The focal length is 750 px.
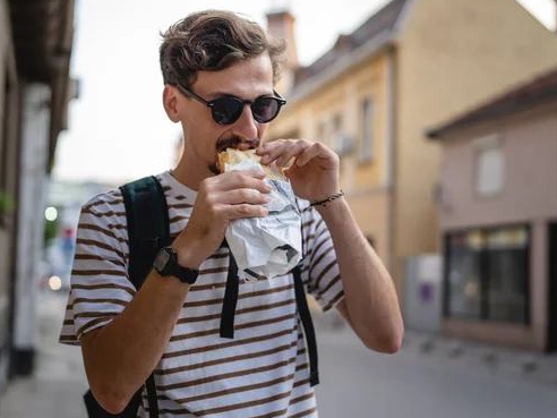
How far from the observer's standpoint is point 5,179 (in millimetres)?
8927

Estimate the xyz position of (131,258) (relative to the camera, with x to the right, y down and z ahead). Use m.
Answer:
(-0.34, 0.12, 1.74)

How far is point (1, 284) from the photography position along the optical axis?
8557 millimetres

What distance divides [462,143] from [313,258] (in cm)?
1884

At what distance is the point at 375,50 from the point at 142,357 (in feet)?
75.7

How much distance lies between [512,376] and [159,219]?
1179 cm

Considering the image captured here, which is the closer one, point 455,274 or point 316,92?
point 455,274

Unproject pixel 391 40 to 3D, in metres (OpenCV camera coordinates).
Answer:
(3.45, -5.16, 23.08)

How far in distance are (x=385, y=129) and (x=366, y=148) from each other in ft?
5.57

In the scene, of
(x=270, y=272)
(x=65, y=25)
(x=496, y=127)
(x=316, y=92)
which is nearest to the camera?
(x=270, y=272)

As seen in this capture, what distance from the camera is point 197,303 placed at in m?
1.76

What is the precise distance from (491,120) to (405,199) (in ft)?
18.1

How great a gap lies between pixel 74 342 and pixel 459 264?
19.3m

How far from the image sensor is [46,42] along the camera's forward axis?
9.27 metres

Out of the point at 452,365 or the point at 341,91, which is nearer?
the point at 452,365

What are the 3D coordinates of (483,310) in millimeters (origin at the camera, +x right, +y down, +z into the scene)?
(5156, 2557, 18932)

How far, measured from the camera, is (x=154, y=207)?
1774mm

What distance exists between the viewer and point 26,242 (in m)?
10.4

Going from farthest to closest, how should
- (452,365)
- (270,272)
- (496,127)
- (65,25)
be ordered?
(496,127)
(452,365)
(65,25)
(270,272)

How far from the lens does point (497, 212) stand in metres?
18.6

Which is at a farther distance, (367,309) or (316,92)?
(316,92)

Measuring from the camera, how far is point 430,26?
77.7 feet

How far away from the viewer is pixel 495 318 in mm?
18386
